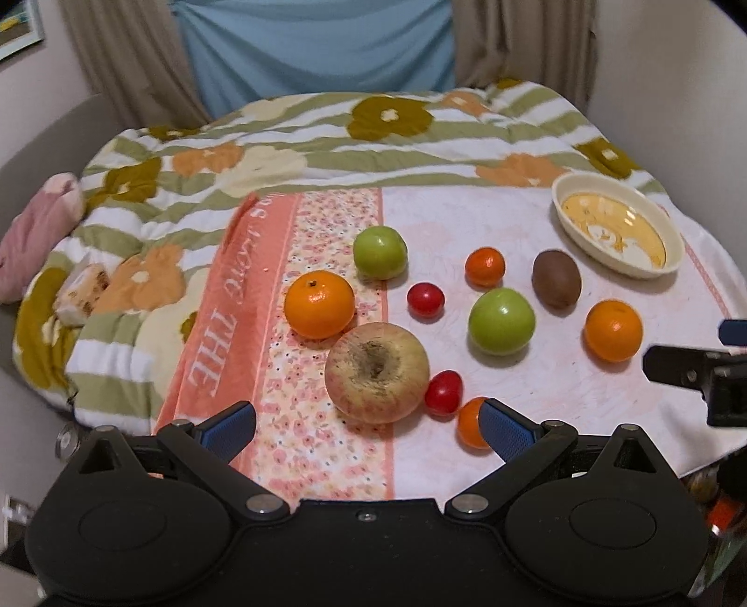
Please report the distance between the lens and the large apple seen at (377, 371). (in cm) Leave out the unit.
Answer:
22.5
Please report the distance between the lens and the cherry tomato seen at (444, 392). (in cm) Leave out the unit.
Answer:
24.5
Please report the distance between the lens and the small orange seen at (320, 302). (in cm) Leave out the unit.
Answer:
28.1
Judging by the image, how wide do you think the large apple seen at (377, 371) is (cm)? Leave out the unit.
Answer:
7.0
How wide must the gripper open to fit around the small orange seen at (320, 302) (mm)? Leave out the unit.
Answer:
59
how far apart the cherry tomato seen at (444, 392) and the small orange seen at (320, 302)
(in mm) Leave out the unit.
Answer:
121
